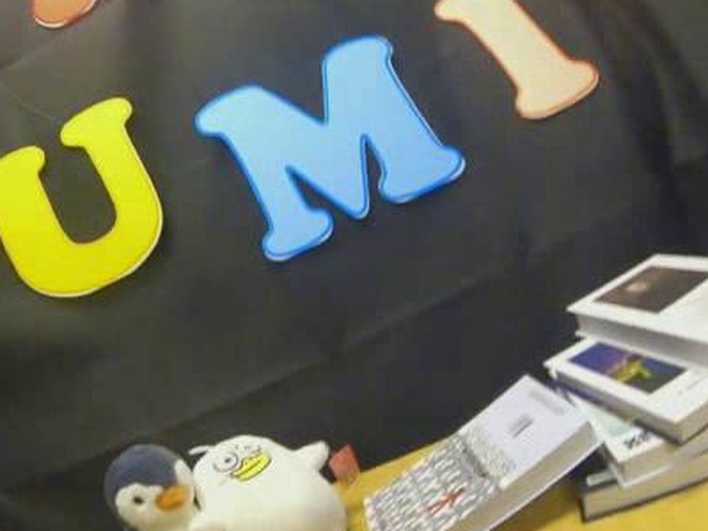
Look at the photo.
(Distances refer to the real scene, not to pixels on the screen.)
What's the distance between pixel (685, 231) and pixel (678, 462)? 67.4 cm
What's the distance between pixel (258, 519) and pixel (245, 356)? 37.6 cm
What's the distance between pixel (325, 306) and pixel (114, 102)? 50.7 cm
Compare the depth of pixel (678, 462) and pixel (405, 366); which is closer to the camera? pixel (678, 462)
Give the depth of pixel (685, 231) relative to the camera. 96.6 cm
